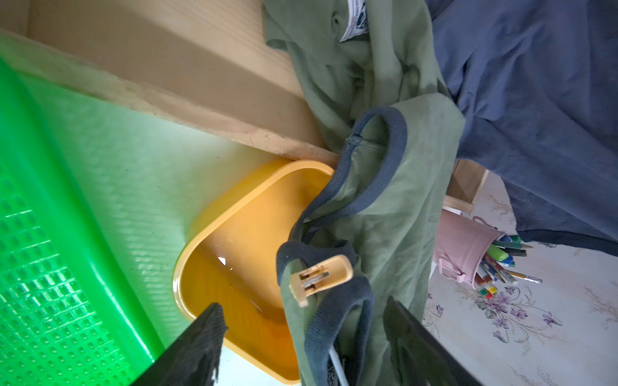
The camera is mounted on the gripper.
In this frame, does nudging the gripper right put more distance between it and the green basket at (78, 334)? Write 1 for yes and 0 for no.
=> 1
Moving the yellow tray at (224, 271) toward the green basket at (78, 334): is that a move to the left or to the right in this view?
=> left
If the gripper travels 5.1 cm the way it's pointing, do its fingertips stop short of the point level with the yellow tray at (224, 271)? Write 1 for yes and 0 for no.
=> 1
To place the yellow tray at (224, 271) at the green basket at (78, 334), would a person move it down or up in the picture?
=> down
